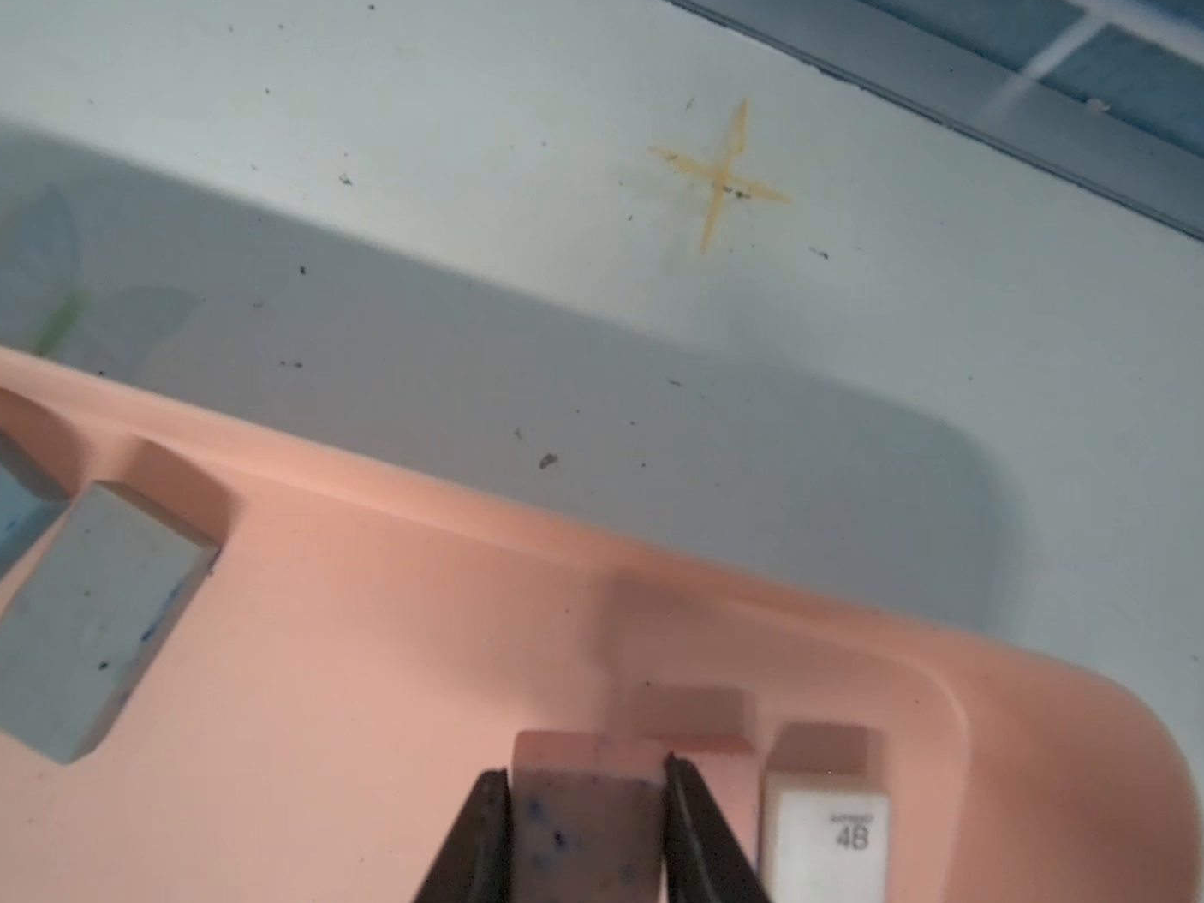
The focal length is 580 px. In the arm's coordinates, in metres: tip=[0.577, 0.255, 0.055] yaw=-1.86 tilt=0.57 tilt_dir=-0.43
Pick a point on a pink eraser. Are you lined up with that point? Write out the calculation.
Pink eraser: pixel (589, 785)
Where the gripper would land: (572, 786)
Gap right in the picture ≈ 0.002 m
Gap up in the picture ≈ 0.005 m
Picture right, in the arm's axes = (cos(yaw), sin(yaw)) = (cos(-1.86), sin(-1.86)) = (-0.285, -0.958)
Picture up, in the arm's axes = (-sin(yaw), cos(yaw)) = (0.958, -0.285)
Move = gap right × picture right + gap up × picture up = 0.002 × (-0.285, -0.958) + 0.005 × (0.958, -0.285) = (0.004, -0.003) m
Target = tip + move = (0.577, 0.255) + (0.004, -0.003) = (0.581, 0.252) m
Length of the move = √(0.004² + (-0.003)²) = 0.005 m
Lined up (within 0.02 m)? 0.005 < 0.02, so yes
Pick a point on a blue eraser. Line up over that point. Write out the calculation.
Blue eraser: pixel (58, 666)
Where the gripper would land: (572, 786)
Gap right in the picture ≈ -0.098 m
Gap up in the picture ≈ 0.014 m
Picture right, in the arm's axes = (cos(yaw), sin(yaw)) = (cos(-1.86), sin(-1.86)) = (-0.285, -0.958)
Picture up, in the arm's axes = (-sin(yaw), cos(yaw)) = (0.958, -0.285)
Move = gap right × picture right + gap up × picture up = -0.098 × (-0.285, -0.958) + 0.014 × (0.958, -0.285) = (0.041, 0.090) m
Target = tip + move = (0.577, 0.255) + (0.041, 0.090) = (0.618, 0.345) m
Length of the move = √(0.041² + 0.090²) = 0.099 m
Lined up to begin with (within 0.02 m)? 0.099 ≥ 0.02, so no
